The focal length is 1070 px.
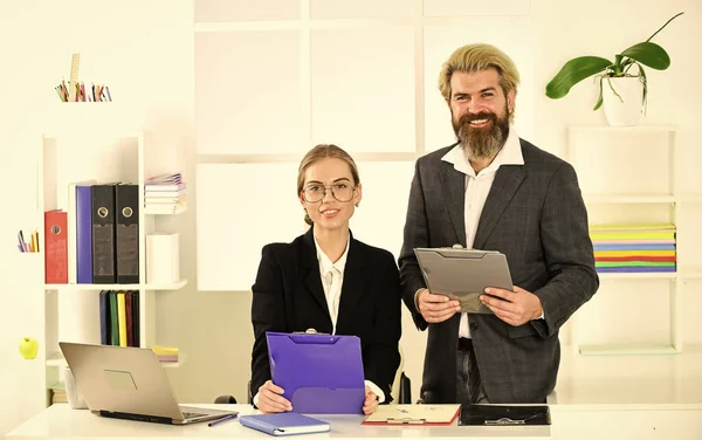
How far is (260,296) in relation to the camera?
351 centimetres

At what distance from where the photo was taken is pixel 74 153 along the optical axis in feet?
16.0

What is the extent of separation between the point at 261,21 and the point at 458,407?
237 cm

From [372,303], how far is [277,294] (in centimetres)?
31

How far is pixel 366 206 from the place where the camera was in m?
4.83

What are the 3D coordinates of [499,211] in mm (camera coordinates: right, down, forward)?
(489, -29, 3521)

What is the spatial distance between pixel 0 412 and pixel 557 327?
104 inches

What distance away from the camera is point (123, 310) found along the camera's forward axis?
15.9 ft

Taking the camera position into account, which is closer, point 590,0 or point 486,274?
point 486,274

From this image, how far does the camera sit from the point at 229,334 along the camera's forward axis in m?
5.18

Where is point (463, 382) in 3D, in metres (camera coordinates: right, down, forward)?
(0.38, 0.54, 3.57)

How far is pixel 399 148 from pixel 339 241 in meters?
1.38

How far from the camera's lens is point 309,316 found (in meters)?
3.50

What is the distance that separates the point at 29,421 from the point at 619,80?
2947mm

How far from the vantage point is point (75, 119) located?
4723 mm

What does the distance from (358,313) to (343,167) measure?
0.48m

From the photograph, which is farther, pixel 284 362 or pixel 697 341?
pixel 697 341

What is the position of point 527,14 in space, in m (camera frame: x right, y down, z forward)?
(0.78, -0.91, 4.70)

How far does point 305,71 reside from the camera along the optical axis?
16.0 ft

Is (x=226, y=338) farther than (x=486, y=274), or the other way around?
(x=226, y=338)

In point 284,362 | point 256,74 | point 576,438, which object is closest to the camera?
point 284,362

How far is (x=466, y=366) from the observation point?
11.7ft

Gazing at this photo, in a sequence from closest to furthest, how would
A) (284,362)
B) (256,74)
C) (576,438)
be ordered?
1. (284,362)
2. (576,438)
3. (256,74)
